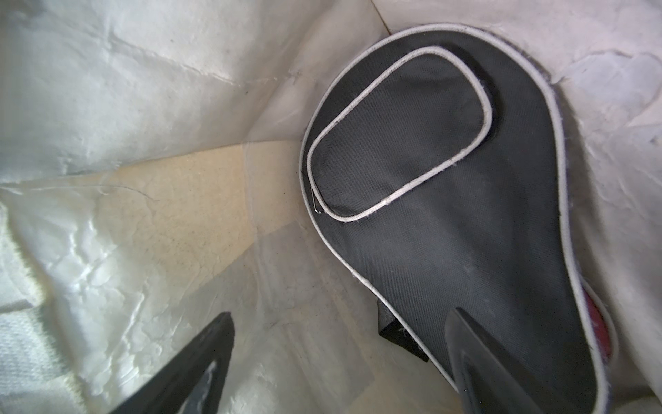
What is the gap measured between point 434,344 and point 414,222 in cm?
8.9

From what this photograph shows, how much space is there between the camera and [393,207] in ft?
0.62

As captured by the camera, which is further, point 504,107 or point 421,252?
point 421,252

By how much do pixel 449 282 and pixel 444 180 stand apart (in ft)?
0.23

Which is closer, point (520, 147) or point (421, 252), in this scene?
point (520, 147)

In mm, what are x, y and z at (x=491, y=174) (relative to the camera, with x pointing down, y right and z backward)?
(-15, 109, -156)

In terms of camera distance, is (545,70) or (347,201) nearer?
(545,70)

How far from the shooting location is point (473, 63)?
156 mm

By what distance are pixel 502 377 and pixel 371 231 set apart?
14.2 centimetres

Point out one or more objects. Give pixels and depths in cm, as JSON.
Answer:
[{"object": "black paddle cover", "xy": [448, 179], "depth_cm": 16.8}]

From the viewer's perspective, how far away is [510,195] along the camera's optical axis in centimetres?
15.3

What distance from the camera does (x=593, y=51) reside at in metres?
0.11

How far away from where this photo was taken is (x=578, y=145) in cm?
13.7

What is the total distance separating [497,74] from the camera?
15.1 centimetres

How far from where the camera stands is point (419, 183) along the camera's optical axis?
0.579ft

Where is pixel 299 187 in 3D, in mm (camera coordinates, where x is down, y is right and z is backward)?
(-11, -36, -271)

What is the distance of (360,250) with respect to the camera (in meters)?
0.21

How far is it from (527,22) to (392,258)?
16.5cm
